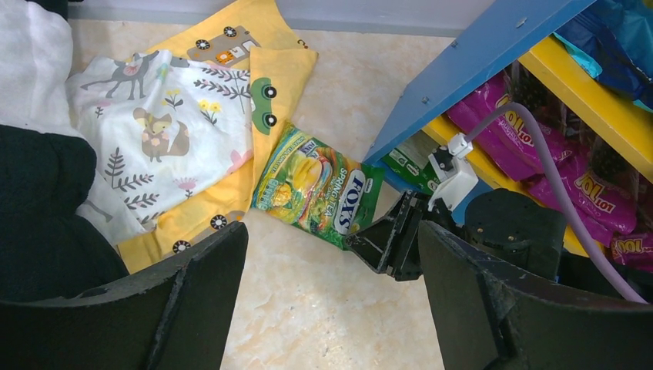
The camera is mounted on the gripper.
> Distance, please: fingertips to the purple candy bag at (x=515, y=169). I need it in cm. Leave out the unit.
32.6
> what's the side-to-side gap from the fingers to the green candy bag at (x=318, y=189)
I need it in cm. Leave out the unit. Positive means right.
-1.8
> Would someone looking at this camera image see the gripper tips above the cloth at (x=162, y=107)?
no
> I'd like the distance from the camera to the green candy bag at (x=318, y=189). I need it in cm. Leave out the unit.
43.5
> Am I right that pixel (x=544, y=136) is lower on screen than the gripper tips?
no
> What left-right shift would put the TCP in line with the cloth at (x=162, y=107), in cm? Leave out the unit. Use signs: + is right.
-20.0
